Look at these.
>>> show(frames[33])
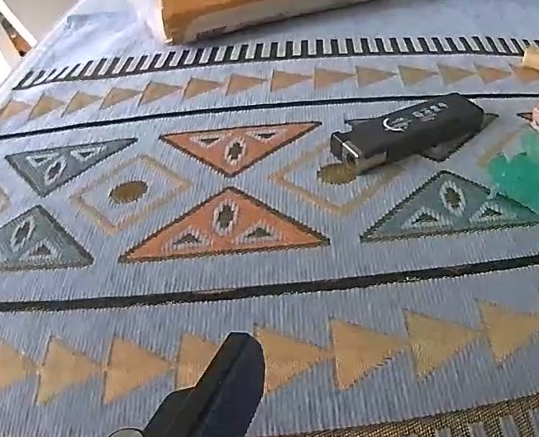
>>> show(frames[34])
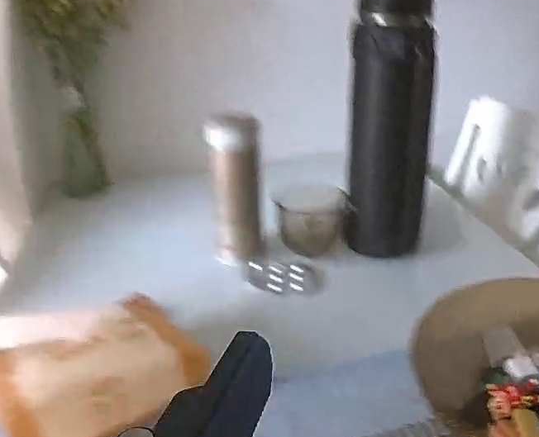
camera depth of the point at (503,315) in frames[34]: 496 mm
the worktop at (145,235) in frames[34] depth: 806 mm
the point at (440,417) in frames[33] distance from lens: 143 mm
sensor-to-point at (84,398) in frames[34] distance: 382 mm
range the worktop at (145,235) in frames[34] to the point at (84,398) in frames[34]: 441 mm
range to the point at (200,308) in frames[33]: 185 mm
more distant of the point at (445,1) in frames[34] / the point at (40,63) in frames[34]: the point at (445,1) in frames[34]
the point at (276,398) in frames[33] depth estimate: 156 mm
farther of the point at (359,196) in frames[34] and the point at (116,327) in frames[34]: the point at (359,196) in frames[34]
